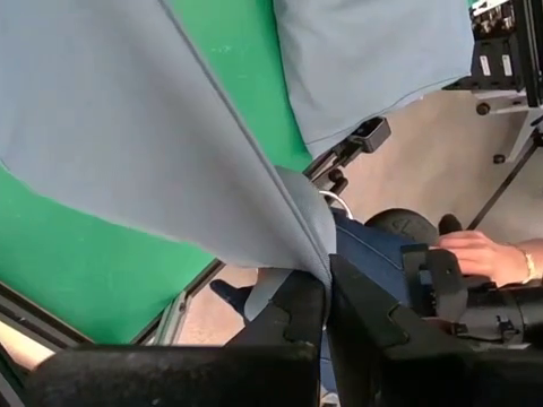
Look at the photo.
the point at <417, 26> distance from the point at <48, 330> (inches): 22.3
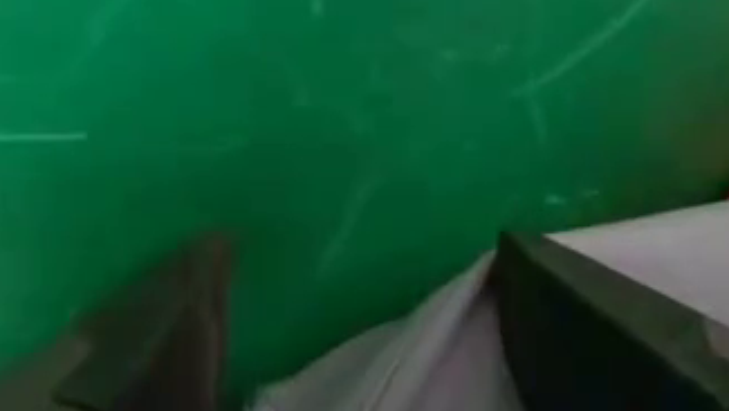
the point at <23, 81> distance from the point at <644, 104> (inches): 3.8
